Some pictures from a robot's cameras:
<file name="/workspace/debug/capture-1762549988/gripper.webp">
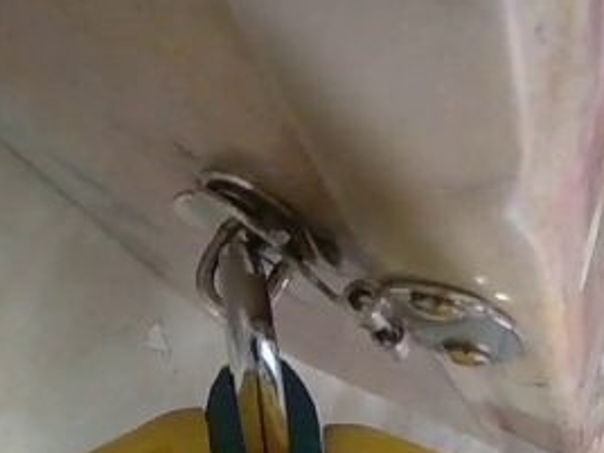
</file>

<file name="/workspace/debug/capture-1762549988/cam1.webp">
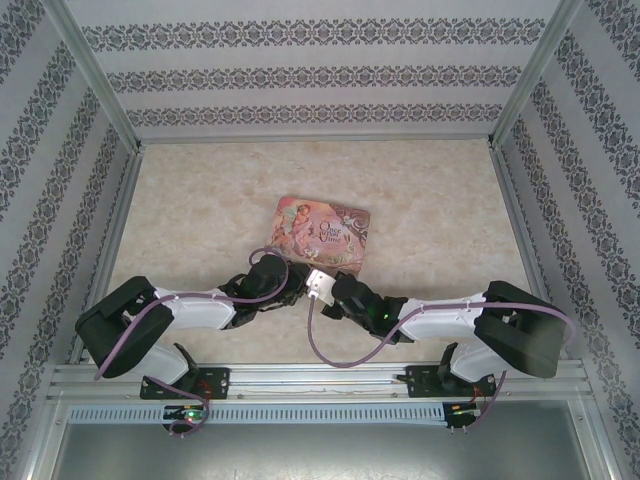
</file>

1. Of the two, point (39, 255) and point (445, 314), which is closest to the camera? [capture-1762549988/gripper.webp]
point (445, 314)
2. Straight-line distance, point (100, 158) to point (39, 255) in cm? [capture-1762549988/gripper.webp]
3.5
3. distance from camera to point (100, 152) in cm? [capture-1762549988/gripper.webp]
11.5
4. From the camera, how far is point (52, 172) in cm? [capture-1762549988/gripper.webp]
13.6
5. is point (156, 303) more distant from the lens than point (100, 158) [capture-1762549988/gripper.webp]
Yep.
